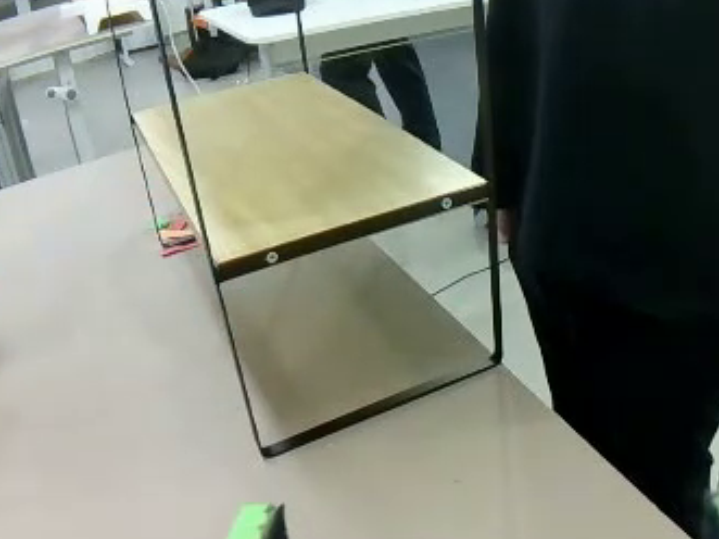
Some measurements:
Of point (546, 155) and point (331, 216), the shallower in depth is point (331, 216).
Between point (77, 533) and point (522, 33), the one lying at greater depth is point (522, 33).
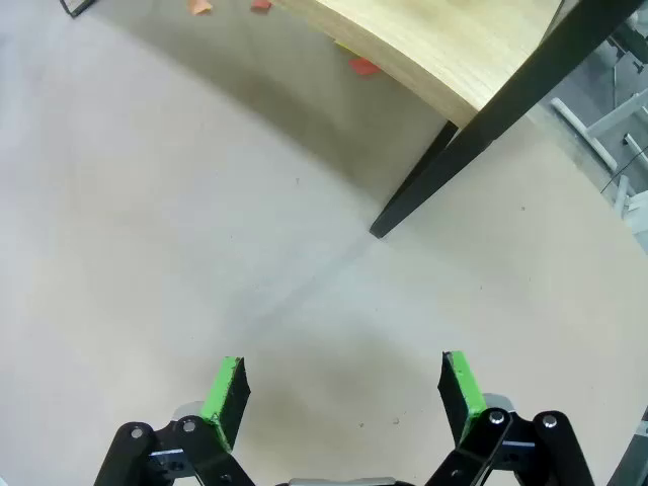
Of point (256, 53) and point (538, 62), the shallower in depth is point (538, 62).
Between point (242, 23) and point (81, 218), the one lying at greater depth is point (242, 23).
